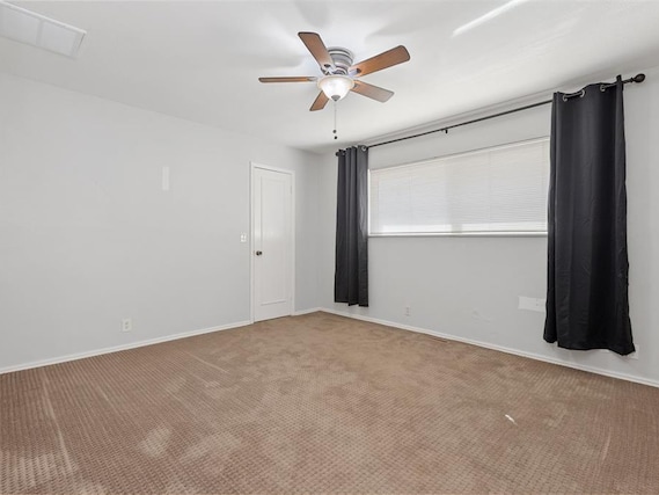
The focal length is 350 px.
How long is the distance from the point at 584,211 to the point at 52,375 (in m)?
4.69

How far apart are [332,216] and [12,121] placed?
12.3ft

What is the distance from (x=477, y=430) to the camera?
210 centimetres

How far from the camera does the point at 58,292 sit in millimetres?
3252

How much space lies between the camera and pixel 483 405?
2424mm

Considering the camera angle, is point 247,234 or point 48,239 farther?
point 247,234

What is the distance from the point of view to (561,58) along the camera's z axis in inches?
106

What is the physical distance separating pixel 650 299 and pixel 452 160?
88.1 inches

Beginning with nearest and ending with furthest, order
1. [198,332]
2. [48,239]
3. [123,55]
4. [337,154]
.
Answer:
[123,55] → [48,239] → [198,332] → [337,154]

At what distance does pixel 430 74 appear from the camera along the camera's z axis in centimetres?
297

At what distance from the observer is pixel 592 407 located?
7.87 ft

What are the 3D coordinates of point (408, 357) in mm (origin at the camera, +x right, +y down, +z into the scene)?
(766, 1068, 3411)

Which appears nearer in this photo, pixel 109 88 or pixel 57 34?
pixel 57 34

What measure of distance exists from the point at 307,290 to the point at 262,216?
1.41 meters

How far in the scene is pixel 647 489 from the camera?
5.30 ft

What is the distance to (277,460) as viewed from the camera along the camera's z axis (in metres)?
1.82

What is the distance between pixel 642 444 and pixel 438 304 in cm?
231

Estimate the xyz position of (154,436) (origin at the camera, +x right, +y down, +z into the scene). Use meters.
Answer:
(-1.01, 1.09, 2.04)

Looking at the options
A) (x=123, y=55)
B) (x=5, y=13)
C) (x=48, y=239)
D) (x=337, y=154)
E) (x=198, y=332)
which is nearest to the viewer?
(x=5, y=13)

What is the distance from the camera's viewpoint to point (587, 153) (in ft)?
9.82

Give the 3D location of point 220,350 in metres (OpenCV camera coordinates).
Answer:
(-1.10, 1.05, 3.59)

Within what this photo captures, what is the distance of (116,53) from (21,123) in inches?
46.9

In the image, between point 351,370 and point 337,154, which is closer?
point 351,370
